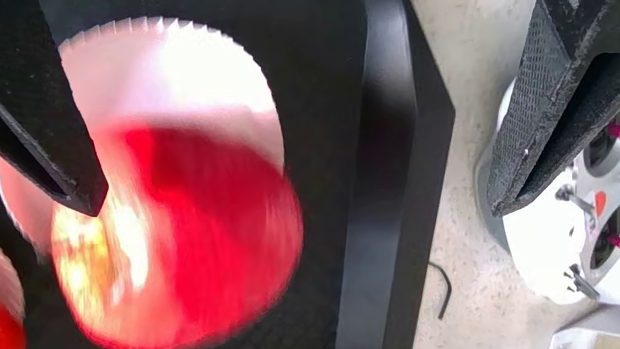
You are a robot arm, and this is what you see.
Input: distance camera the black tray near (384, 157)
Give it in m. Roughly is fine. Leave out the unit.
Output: 0.25
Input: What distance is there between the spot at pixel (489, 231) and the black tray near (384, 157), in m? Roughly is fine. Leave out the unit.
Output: 0.14
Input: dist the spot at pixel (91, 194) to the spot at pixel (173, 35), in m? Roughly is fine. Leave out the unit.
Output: 0.09
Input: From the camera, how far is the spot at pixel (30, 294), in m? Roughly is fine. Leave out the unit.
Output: 0.21
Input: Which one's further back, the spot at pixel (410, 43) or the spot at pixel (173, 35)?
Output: spot at pixel (410, 43)
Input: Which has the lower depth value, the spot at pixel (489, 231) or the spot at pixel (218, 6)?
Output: spot at pixel (218, 6)
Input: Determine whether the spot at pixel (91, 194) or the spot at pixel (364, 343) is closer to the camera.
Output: spot at pixel (91, 194)
